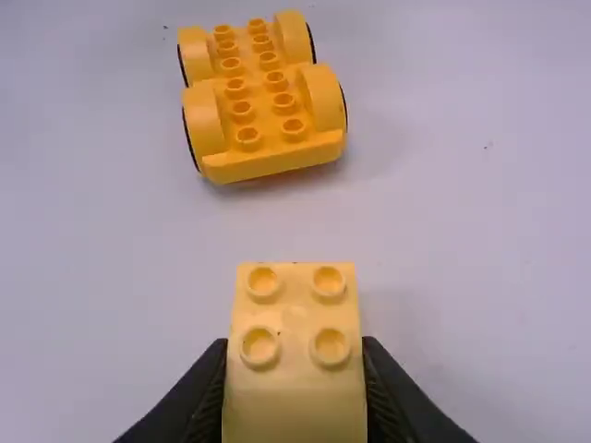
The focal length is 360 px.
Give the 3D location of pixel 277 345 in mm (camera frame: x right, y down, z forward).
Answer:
(-4, 28, 83)

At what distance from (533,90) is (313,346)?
0.538 feet

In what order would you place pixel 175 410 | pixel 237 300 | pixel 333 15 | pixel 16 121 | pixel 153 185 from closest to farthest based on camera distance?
pixel 175 410 → pixel 237 300 → pixel 153 185 → pixel 16 121 → pixel 333 15

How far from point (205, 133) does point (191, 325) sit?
0.064 meters

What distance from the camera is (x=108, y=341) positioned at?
0.110 m

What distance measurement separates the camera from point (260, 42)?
0.553ft

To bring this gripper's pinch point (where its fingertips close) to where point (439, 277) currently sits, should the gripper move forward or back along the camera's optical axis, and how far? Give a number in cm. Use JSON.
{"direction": "forward", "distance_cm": 2.1}

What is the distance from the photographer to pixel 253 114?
0.441 ft

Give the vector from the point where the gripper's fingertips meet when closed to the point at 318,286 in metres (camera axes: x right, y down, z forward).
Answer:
(0.005, -0.019, 0.000)

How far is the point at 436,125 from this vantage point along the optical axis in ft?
0.519

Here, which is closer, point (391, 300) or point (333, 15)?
point (391, 300)

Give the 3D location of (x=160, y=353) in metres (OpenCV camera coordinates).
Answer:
(-0.041, 0.038, 0.107)

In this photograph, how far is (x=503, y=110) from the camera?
161mm

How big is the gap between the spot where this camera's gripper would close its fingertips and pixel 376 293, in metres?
0.034

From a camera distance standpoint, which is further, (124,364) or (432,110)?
(432,110)

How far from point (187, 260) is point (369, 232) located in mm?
64

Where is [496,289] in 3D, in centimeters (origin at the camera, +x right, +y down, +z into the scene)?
(6.2, 2.0, 11.2)

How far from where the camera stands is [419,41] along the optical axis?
0.656ft

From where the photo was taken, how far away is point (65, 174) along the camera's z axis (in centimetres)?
15.5

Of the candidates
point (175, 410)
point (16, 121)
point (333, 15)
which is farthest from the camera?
point (333, 15)

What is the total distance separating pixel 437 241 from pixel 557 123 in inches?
3.41

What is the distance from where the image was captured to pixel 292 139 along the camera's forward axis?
0.126 meters

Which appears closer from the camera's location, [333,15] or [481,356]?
[481,356]

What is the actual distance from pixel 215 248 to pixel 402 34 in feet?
0.545

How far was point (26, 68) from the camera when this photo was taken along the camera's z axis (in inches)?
8.27

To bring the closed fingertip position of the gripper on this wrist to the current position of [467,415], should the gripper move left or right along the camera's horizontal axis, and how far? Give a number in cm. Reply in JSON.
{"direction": "right", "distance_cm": 4.3}
